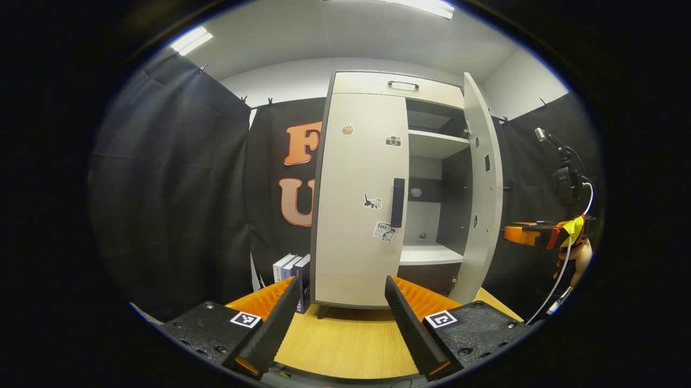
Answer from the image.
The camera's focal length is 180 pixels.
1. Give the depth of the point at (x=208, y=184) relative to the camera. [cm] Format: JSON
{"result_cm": 75.1}
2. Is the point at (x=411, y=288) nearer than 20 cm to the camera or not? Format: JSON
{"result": true}
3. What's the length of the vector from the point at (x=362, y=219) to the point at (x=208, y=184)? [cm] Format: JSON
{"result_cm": 86.3}
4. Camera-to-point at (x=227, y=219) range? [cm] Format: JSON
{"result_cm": 90.0}
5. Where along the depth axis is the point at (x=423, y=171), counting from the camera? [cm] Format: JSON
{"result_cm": 73.8}
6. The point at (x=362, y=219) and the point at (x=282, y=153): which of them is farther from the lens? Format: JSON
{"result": "point at (x=282, y=153)"}
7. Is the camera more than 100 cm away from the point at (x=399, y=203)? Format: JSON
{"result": false}
